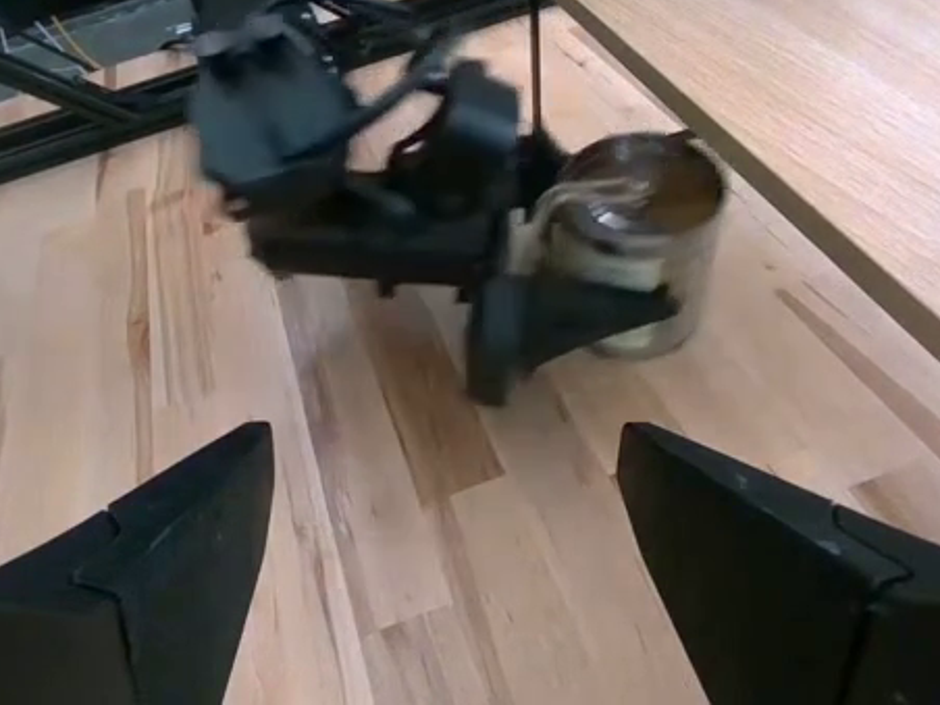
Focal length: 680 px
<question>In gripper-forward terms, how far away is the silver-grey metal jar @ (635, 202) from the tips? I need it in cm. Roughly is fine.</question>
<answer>approximately 22 centimetres</answer>
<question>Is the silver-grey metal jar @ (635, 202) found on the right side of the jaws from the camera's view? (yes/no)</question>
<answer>yes</answer>
